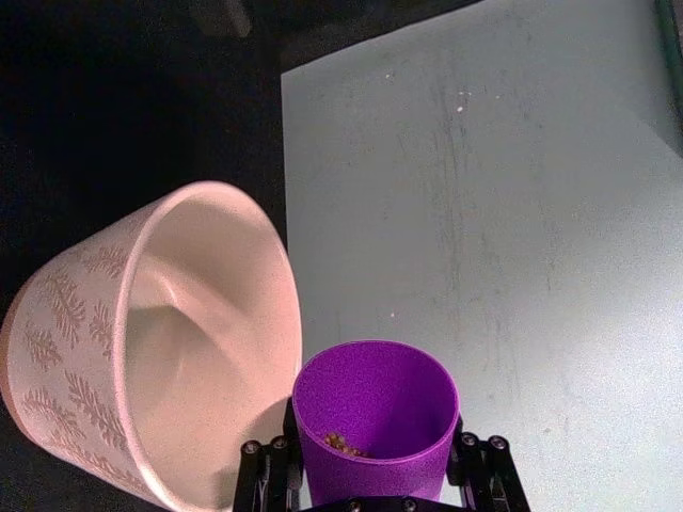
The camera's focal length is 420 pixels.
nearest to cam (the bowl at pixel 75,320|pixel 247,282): The bowl at pixel 75,320
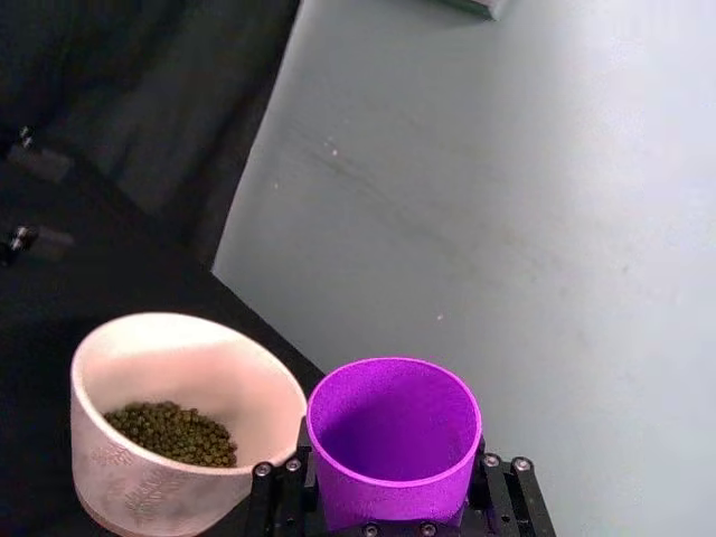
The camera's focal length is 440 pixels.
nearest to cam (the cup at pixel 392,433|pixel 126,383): The cup at pixel 392,433
